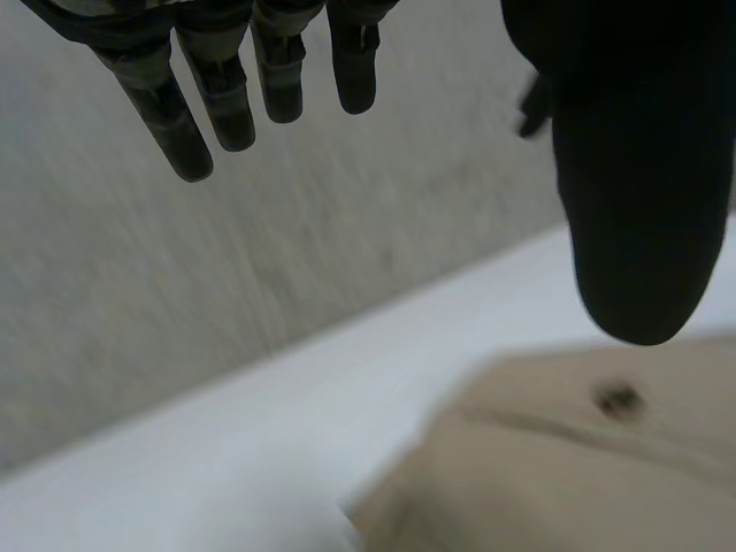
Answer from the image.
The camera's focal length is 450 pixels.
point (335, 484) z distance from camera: 0.371 m.
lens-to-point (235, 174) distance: 0.596 m.
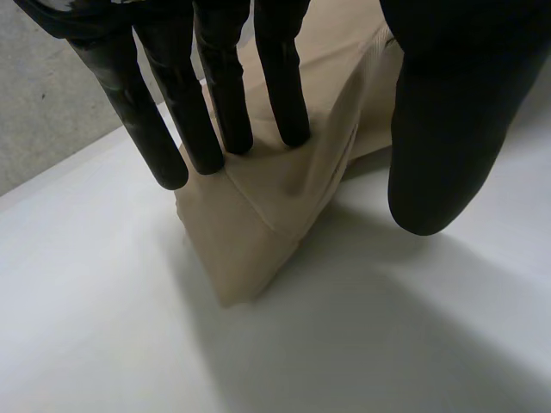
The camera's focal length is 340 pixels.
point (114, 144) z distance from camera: 0.546 m.
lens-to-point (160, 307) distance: 0.259 m.
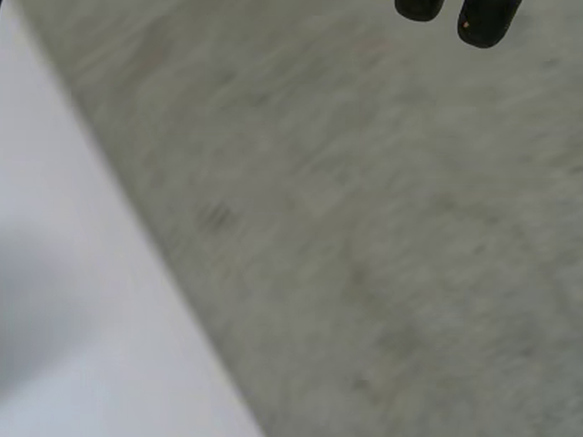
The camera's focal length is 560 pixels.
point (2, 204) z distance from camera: 0.384 m.
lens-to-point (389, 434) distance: 0.542 m.
